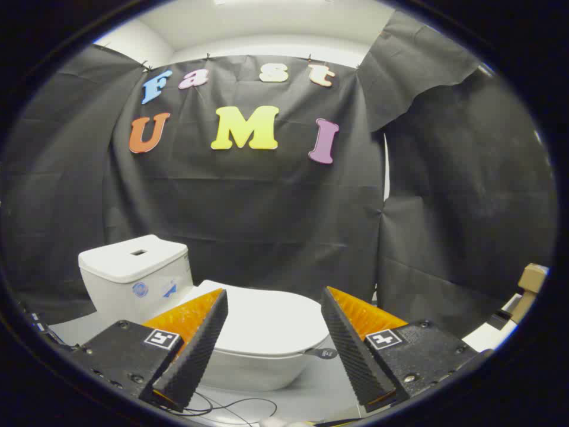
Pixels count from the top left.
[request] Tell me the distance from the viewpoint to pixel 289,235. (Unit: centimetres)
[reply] About 113 centimetres.
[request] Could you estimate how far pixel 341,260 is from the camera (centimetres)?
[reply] It's roughly 111 centimetres from the lens.
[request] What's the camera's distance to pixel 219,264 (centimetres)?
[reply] Looks like 113 centimetres.
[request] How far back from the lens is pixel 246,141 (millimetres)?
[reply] I'd say 1026 millimetres.
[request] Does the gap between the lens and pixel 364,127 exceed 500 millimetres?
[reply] yes
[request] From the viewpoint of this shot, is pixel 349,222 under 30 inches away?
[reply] no
